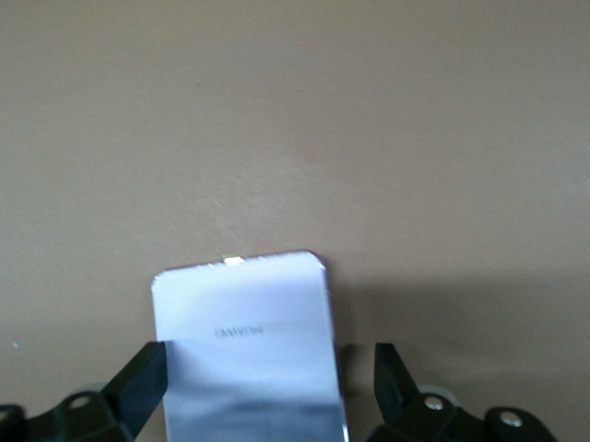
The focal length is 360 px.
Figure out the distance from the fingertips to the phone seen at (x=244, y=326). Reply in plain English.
The phone seen at (x=244, y=326) sits 0.026 m from the gripper's fingertips.
